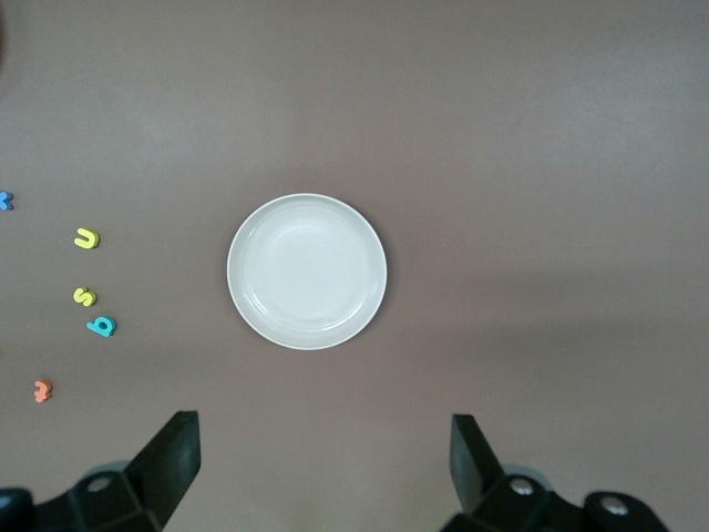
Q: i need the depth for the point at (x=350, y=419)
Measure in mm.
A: ~599 millimeters
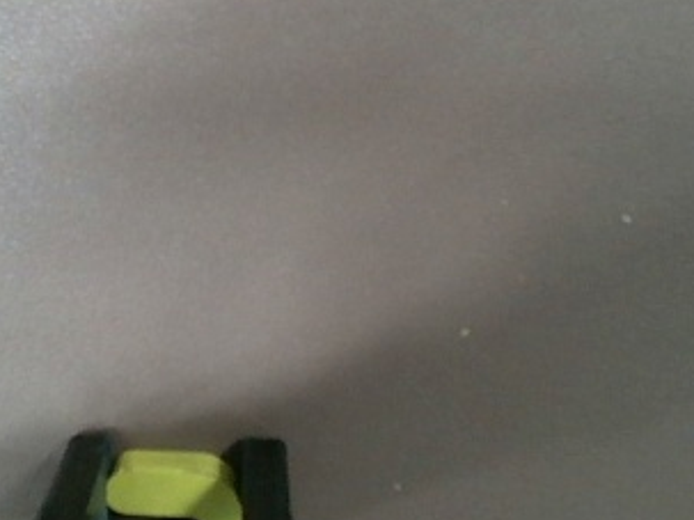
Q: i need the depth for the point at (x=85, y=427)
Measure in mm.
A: ~160 millimeters
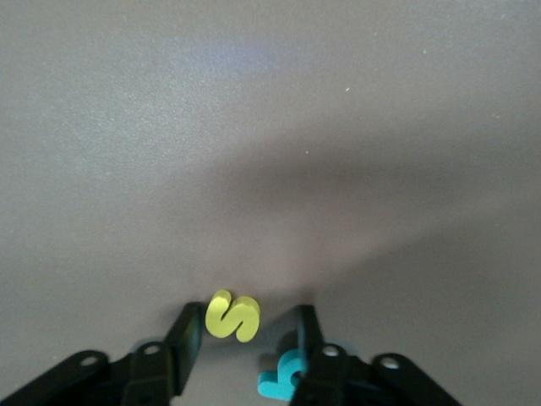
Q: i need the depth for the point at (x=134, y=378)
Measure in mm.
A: ~98 millimeters
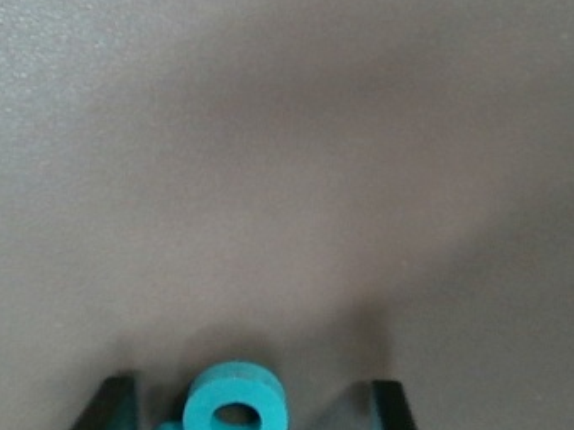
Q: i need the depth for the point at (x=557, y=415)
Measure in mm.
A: ~165 millimeters
